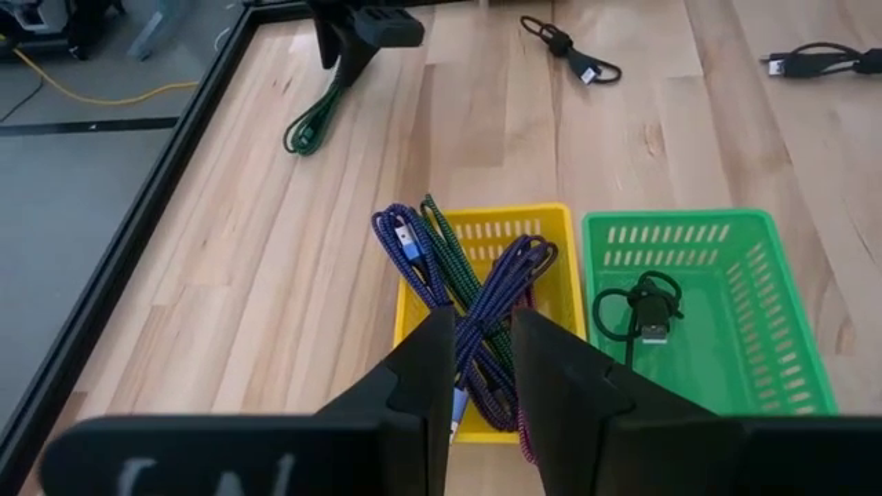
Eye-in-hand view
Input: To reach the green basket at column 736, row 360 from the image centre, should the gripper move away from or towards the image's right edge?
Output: towards
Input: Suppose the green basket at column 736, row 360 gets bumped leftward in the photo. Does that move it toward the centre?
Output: yes
